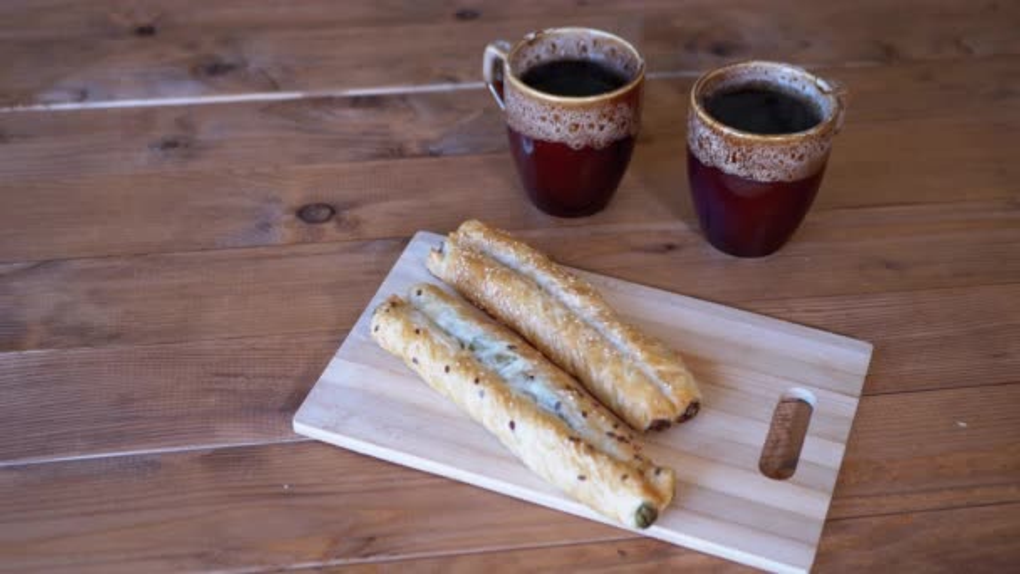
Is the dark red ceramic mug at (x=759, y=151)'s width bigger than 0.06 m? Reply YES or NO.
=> YES
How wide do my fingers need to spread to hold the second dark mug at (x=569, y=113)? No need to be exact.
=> Maybe 0.09 m.
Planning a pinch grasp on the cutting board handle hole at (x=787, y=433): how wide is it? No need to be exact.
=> Close to 0.02 m.
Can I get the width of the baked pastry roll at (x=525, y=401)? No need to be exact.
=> roughly 0.05 m
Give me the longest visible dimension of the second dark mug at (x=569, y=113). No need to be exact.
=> I'd say 0.13 m.
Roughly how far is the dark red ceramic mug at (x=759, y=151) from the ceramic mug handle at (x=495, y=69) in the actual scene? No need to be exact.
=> Just about 0.20 m.
